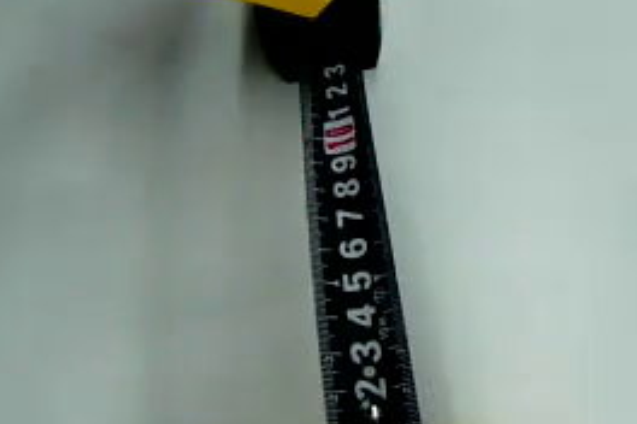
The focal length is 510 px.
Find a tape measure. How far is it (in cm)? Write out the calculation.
Pixel: (363, 338)
Edges: (315, 276), (391, 264)
Size in the image = √((391 − 315)² + (276 − 264)²) = 77 px
Actual size ≈ 2.0 cm
Distance from the camera = focal length × actual size ÷ size in the image = 510 × 2.0 ÷ 77 = 13.2 cm
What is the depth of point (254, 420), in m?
0.135
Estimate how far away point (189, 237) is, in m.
0.166
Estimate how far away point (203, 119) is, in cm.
19.0
